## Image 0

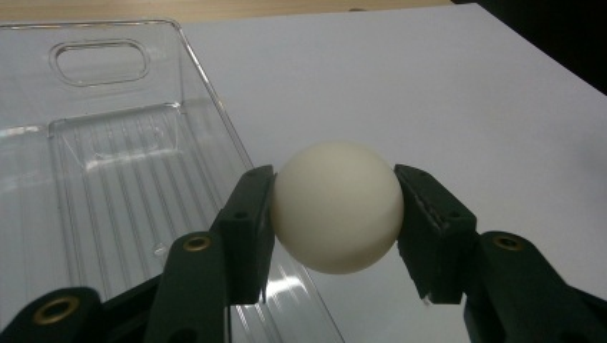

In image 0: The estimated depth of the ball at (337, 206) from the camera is 7.1 cm.
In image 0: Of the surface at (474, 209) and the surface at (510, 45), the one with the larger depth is the surface at (510, 45).
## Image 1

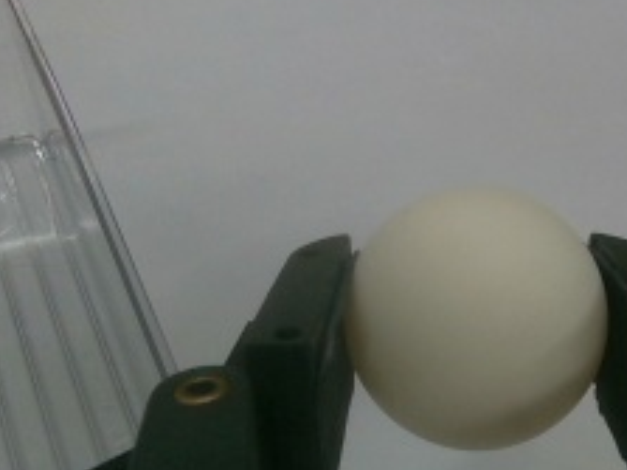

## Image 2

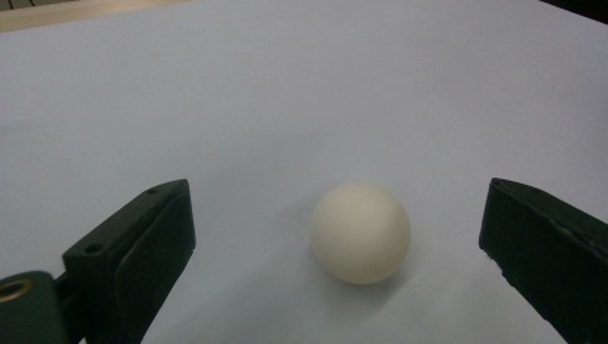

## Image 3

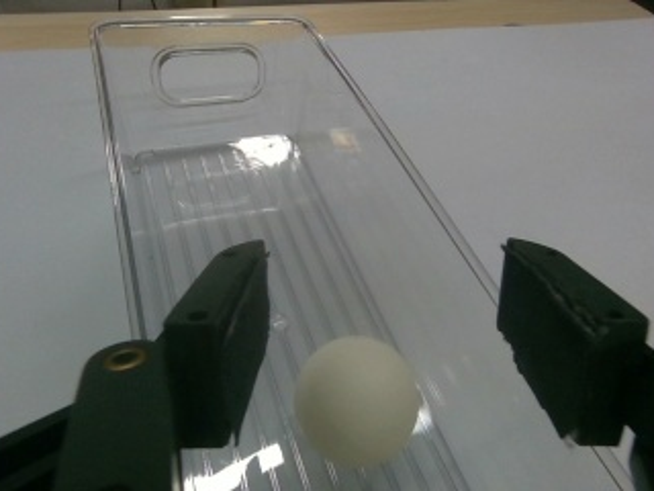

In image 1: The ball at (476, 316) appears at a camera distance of 6.8 cm.
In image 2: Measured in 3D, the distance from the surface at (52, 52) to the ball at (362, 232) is 26.1 cm.
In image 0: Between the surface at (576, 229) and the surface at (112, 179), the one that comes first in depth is the surface at (112, 179).
